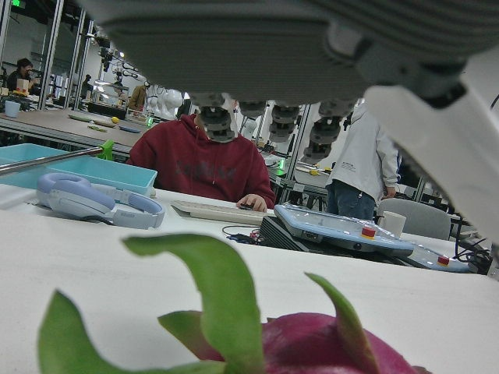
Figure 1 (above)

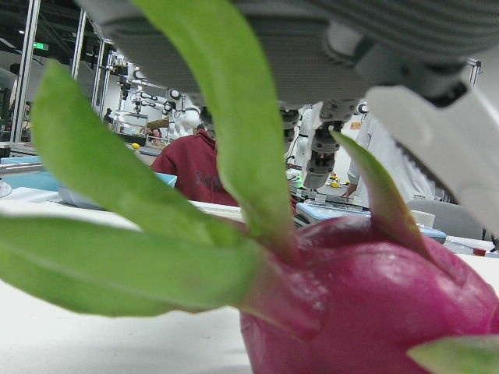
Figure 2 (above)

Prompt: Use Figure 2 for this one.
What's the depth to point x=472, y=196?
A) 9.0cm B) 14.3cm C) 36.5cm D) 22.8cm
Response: A

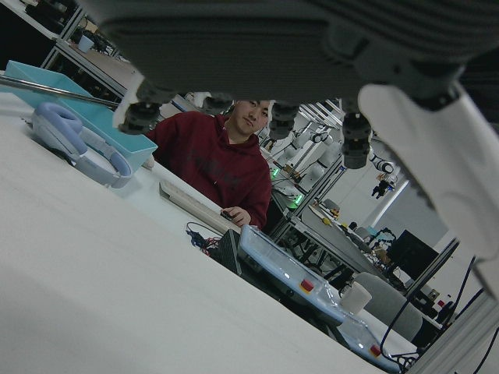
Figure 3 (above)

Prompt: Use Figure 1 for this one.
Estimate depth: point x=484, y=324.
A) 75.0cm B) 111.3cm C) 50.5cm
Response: C

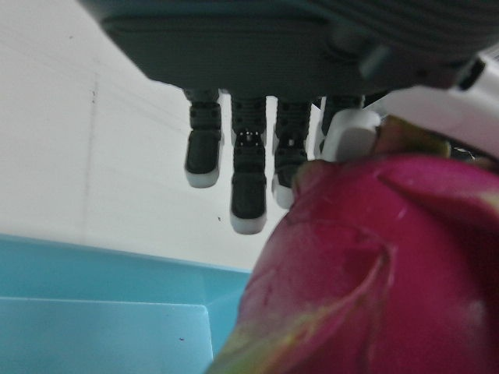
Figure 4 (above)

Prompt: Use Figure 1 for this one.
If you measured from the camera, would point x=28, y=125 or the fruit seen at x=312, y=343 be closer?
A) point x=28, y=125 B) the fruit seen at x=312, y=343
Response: B

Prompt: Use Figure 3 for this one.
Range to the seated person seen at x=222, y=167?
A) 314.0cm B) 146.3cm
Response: B

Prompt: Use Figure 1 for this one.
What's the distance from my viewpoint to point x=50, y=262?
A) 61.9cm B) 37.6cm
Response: B

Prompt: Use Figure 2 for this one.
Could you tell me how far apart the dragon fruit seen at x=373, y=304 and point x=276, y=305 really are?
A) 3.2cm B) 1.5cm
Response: A

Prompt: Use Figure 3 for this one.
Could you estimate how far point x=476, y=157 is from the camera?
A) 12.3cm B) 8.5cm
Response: B

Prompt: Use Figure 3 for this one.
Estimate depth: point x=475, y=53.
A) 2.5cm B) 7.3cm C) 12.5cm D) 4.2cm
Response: B

